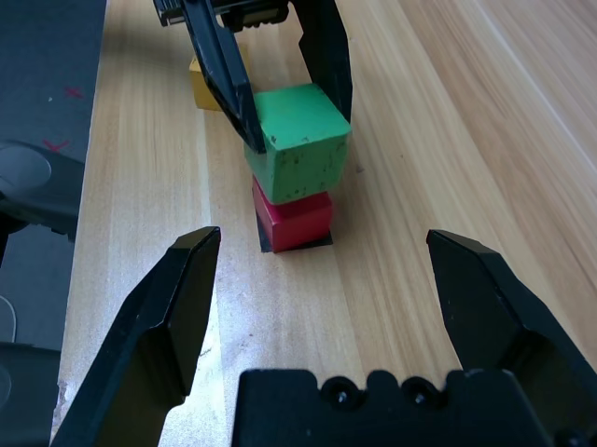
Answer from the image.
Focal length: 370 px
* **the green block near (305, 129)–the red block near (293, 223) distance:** 6.5 centimeters
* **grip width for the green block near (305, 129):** 5.7 centimeters
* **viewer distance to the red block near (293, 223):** 22.4 centimeters
